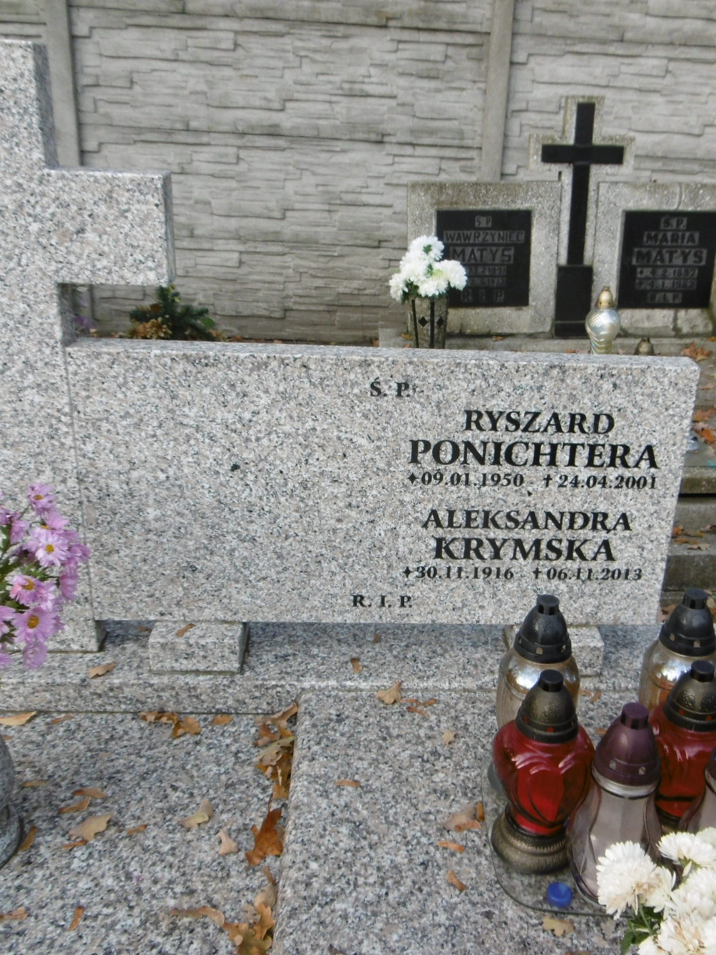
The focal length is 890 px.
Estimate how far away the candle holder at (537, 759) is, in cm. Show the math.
Edges: (545, 671), (542, 874)
Actual span ~ 26.0 cm
Apparent span = sqrt((545 - 542)**2 + (874 - 671)**2) = 203 px
Distance = focal length * actual span / apparent span = 890 * 26.0 / 203 = 114.0 cm
